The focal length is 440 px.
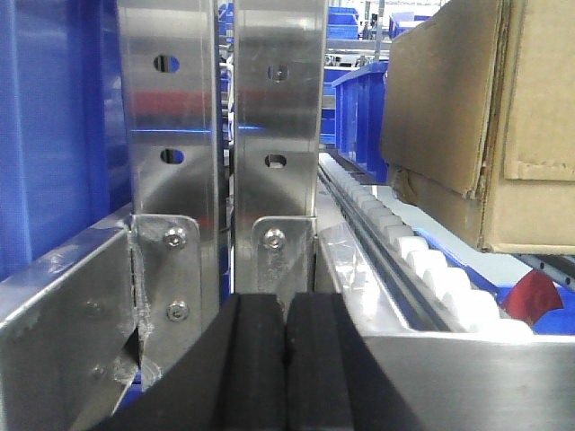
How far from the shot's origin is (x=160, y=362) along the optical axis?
0.279 metres

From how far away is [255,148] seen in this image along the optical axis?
0.806 ft

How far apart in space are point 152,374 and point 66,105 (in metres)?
0.170

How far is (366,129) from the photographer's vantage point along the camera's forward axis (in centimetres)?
77.3

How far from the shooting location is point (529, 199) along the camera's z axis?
29.5cm

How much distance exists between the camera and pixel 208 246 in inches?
10.06

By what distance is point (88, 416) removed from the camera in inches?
8.72

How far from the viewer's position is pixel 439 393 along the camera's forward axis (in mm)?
100

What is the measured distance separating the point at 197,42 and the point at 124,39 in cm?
3.5

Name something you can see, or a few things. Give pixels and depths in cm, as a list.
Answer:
- box (467, 118): 33.0 cm

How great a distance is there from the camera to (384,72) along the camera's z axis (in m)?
0.698

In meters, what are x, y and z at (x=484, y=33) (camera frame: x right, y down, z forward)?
(0.140, -0.109, 0.301)

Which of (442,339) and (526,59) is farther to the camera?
(526,59)

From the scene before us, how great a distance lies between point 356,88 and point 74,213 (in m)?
0.687

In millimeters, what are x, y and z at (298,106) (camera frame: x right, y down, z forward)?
(12, -47, 233)

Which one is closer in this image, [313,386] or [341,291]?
[313,386]

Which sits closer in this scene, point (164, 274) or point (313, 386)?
point (313, 386)
